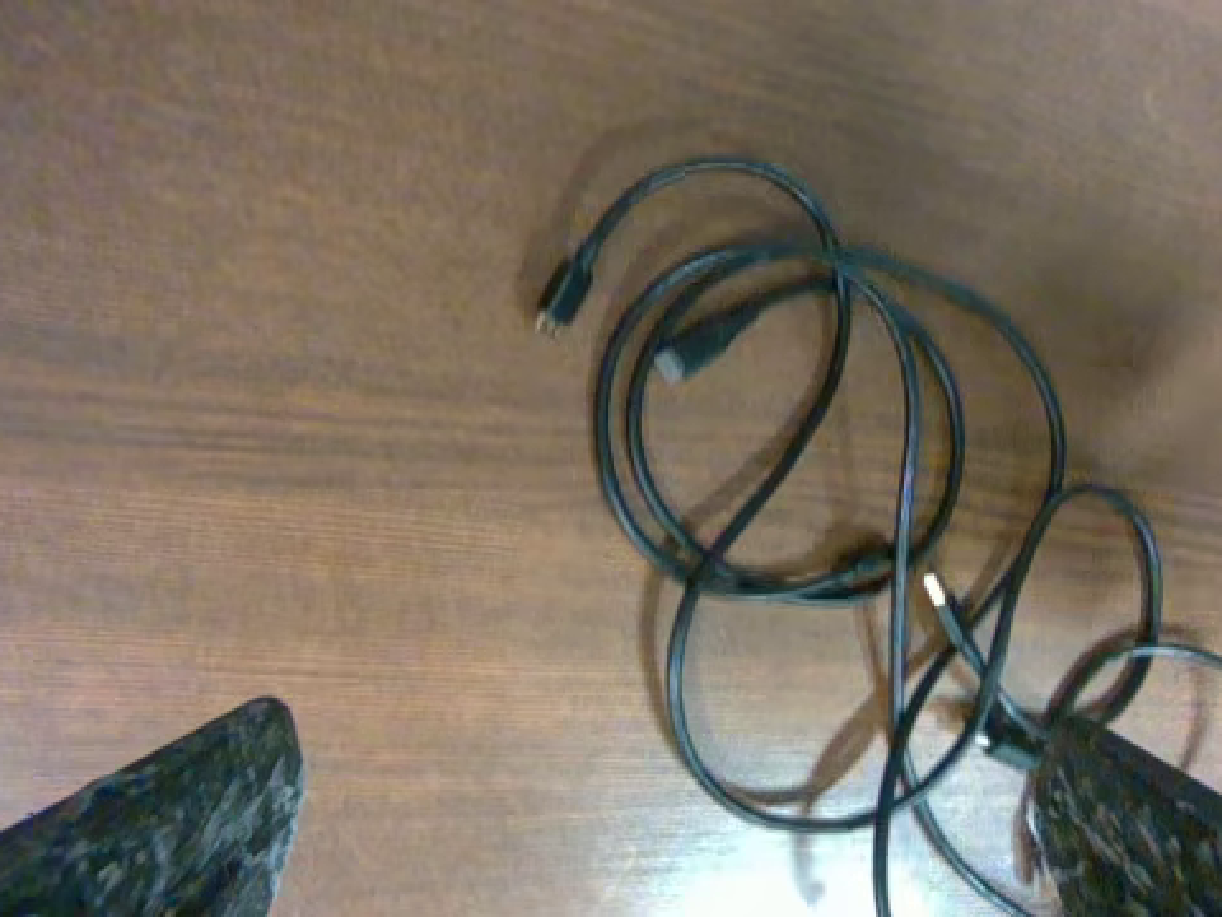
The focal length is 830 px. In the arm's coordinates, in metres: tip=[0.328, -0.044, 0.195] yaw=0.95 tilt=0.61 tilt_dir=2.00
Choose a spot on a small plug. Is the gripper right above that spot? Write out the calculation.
Small plug: at (553, 312)
Where the gripper would land: (490, 591)
Gap right in the picture ≈ 0.019 m
Gap up in the picture ≈ 0.101 m
Picture right, in the arm's axes = (cos(yaw), sin(yaw)) = (cos(0.95), sin(0.95)) = (0.582, 0.813)
Picture up, in the arm's axes = (-sin(yaw), cos(yaw)) = (-0.813, 0.582)
Move = gap right × picture right + gap up × picture up = 0.019 × (0.582, 0.813) + 0.101 × (-0.813, 0.582) = (-0.071, 0.074) m
New position = tip + move = (0.328, -0.044) + (-0.071, 0.074) = (0.257, 0.030) m
Length of the move = √((-0.071)² + 0.074²) = 0.103 m
Lined up (within 0.02 m)? 0.103 ≥ 0.02, so no
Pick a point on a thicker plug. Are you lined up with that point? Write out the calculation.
Thicker plug: at (673, 362)
Where the gripper would land: (490, 591)
Gap right in the picture ≈ 0.064 m
Gap up in the picture ≈ 0.085 m
Picture right, in the arm's axes = (cos(yaw), sin(yaw)) = (cos(0.95), sin(0.95)) = (0.582, 0.813)
Picture up, in the arm's axes = (-sin(yaw), cos(yaw)) = (-0.813, 0.582)
Move = gap right × picture right + gap up × picture up = 0.064 × (0.582, 0.813) + 0.085 × (-0.813, 0.582) = (-0.032, 0.102) m
New position = tip + move = (0.328, -0.044) + (-0.032, 0.102) = (0.296, 0.058) m
Length of the move = √((-0.032)² + 0.102²) = 0.107 m
Lined up (within 0.02 m)? 0.107 ≥ 0.02, so no
